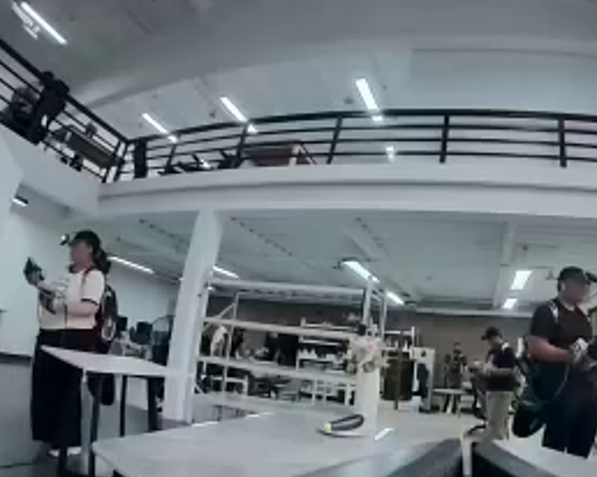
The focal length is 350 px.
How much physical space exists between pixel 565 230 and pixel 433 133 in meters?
1.922

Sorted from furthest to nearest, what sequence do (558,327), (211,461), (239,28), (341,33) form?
(239,28) → (341,33) → (558,327) → (211,461)

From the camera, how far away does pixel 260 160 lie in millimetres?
4634

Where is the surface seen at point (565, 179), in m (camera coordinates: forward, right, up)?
(2.419, 2.244, 0.591)

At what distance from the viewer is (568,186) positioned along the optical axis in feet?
7.847

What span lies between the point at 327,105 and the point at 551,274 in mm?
4810

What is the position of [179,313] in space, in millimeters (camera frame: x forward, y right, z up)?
(4025, -1321, -784)

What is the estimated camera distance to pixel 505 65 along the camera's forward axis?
356.8cm

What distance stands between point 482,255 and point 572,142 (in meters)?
2.079

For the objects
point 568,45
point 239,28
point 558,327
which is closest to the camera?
point 558,327

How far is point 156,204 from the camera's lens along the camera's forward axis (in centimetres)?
477.1

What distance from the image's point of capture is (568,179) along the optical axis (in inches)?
94.84

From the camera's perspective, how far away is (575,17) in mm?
3075

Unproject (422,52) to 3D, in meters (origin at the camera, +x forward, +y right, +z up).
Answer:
(4.177, 1.422, 2.493)

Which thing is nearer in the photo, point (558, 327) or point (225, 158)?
point (558, 327)

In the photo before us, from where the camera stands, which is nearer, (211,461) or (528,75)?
(211,461)

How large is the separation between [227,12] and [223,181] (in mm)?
3459

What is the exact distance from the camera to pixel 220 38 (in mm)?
5701

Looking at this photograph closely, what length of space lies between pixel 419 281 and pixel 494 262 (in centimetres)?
152.7

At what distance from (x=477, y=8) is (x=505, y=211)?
300.9 centimetres

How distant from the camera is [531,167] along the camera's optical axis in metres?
2.609

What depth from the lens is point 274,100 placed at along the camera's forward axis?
662.4cm
